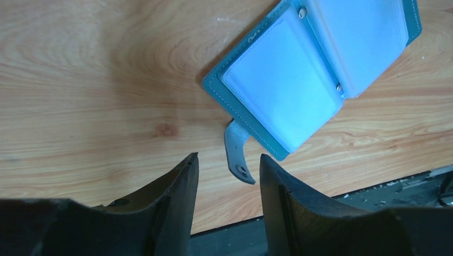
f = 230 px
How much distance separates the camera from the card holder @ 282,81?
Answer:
158 millimetres from the camera.
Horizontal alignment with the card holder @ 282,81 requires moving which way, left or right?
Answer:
Going by the photo, right.
